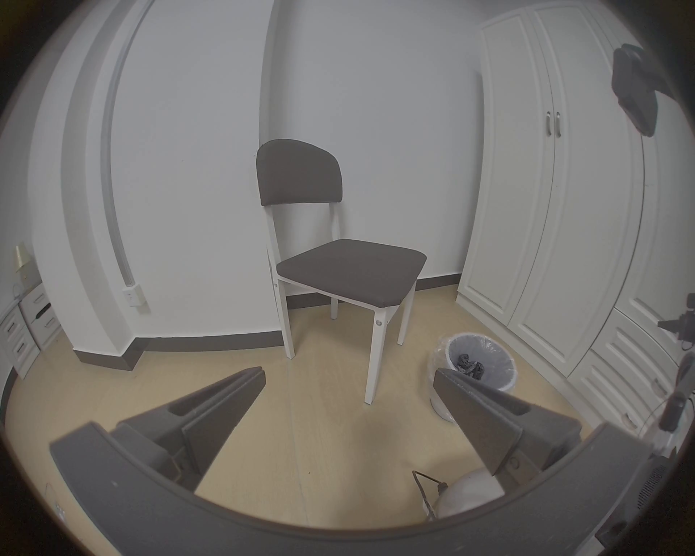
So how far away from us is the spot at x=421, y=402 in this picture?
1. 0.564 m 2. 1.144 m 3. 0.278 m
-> 1.
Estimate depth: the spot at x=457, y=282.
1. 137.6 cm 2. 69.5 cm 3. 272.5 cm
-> 1.
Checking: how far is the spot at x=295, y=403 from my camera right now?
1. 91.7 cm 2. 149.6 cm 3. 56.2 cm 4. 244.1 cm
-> 3.
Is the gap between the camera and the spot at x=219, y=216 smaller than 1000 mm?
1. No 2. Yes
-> 2.
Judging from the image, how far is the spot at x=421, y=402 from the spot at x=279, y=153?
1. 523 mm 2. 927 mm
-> 2.
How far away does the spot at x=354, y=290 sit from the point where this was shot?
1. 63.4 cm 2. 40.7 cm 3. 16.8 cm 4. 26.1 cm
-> 2.
